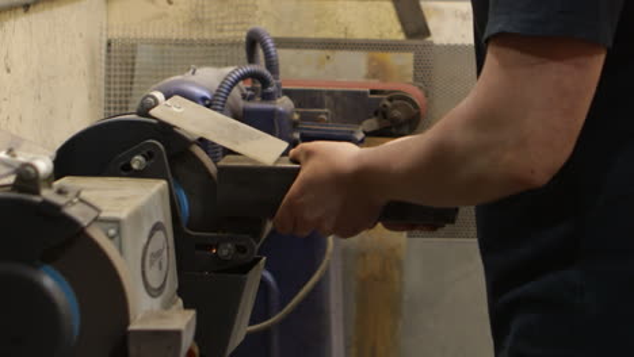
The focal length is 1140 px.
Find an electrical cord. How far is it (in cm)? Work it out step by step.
Position in the image: (300, 294)
Opposite edges: (252, 333), (333, 238)
Apparent span = √((333 − 252)² + (333 − 238)²) = 125 px
Actual span ≈ 21.2 cm
Distance from the camera = focal length × actual span ÷ apparent span = 1140 × 21.2 ÷ 125 = 193.3 cm
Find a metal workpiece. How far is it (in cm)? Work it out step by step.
Position in the image: (278, 180)
Opposite edges: (218, 180), (454, 218)
Apparent span = √((454 − 218)² + (218 − 180)²) = 239 px
Actual span ≈ 25.7 cm
Distance from the camera = focal length × actual span ÷ apparent span = 1140 × 25.7 ÷ 239 = 122.6 cm
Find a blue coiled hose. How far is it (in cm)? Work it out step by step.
Position in the image: (240, 77)
Opposite edges: (214, 93), (272, 77)
Apparent span = √((272 − 214)² + (93 − 77)²) = 60 px
Actual span ≈ 9.6 cm
Distance from the camera = focal length × actual span ÷ apparent span = 1140 × 9.6 ÷ 60 = 182.4 cm
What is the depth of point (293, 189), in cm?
122.1
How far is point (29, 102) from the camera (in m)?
2.01
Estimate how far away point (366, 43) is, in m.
2.64
